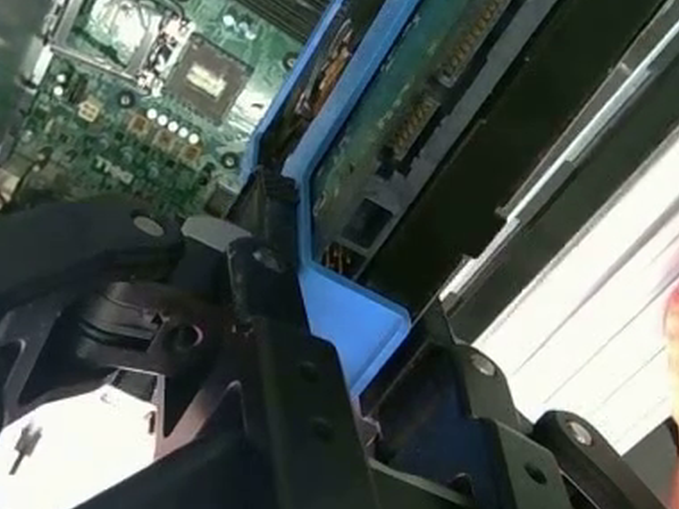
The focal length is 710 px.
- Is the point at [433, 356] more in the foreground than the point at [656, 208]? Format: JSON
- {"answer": true}
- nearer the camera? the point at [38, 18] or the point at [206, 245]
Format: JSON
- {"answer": "point at [206, 245]"}
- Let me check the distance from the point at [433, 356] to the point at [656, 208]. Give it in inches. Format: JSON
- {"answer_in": 16.9}
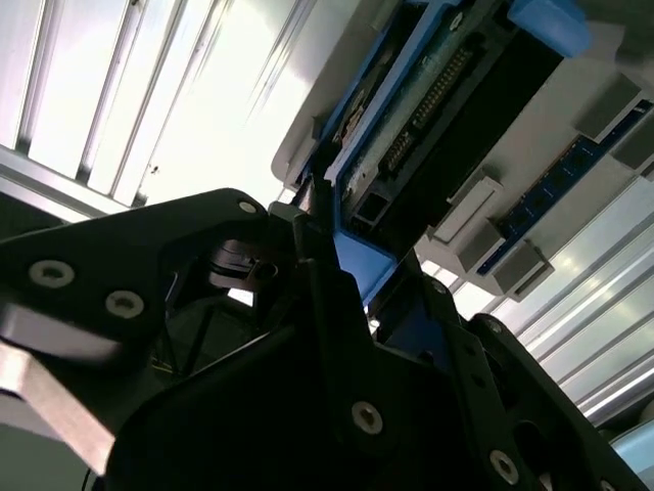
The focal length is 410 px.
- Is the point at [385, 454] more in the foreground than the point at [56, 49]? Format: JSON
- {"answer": true}
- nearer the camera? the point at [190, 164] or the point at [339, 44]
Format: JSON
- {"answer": "point at [339, 44]"}
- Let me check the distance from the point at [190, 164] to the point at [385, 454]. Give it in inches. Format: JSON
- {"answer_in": 9.9}
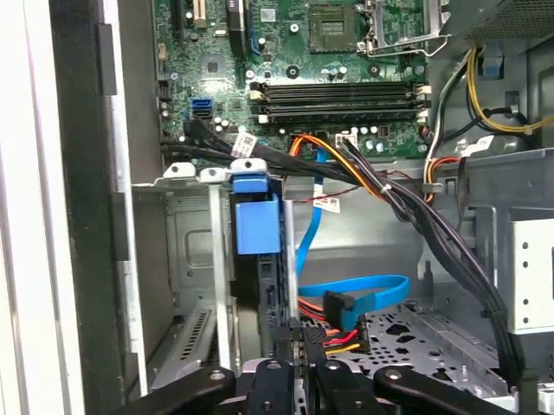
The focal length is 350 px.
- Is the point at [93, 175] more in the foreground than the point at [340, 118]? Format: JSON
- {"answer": true}
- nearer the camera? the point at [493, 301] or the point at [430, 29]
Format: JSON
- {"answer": "point at [493, 301]"}
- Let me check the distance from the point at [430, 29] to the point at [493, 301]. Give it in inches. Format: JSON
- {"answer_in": 9.1}
